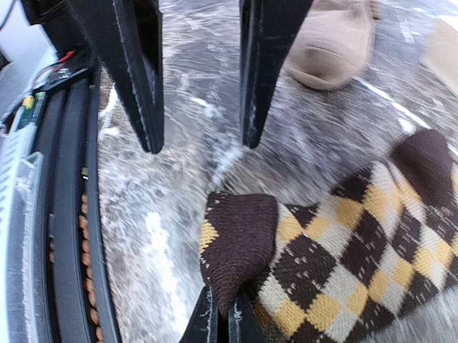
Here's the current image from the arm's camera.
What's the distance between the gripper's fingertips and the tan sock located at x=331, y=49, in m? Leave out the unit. 0.159
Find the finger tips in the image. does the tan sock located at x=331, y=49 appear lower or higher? higher
